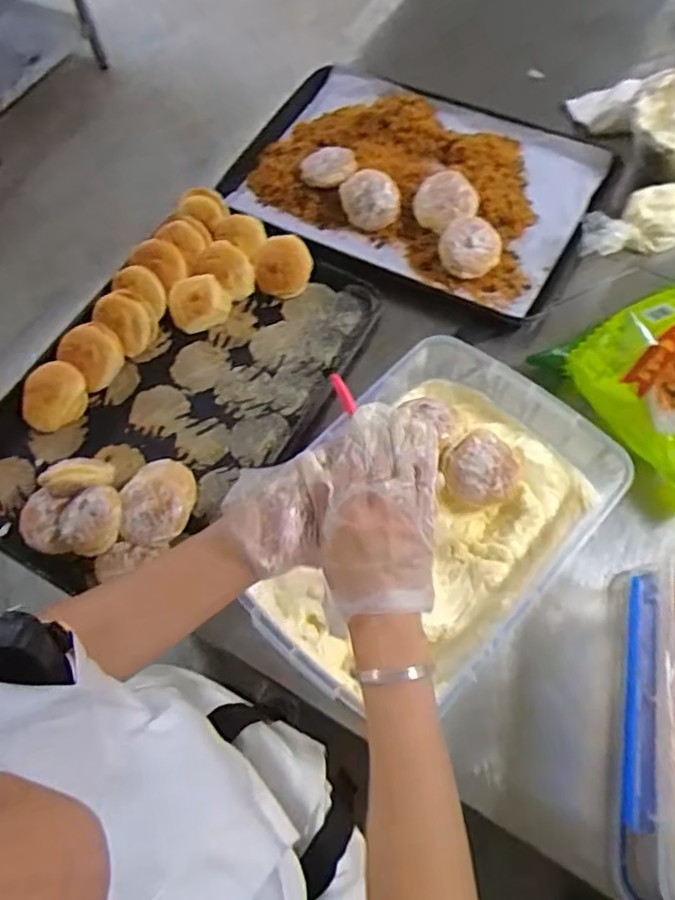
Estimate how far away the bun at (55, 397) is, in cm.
88.7
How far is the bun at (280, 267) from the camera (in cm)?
96.9
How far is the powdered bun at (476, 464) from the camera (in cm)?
74.3
